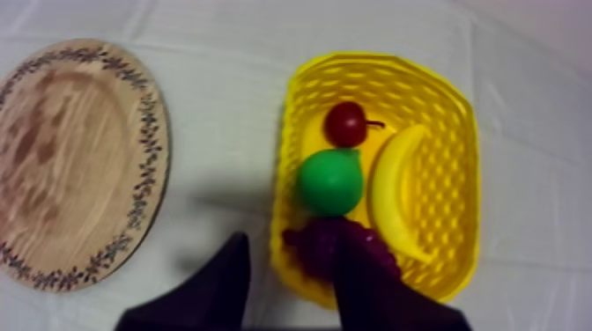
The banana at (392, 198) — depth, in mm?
Around 326 millimeters
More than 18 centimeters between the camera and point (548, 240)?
Yes
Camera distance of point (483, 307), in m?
Around 0.352 meters
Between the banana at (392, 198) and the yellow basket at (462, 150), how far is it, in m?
Around 0.084 meters
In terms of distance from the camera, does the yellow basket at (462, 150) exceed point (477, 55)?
No
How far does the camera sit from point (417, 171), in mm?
Around 363 millimeters
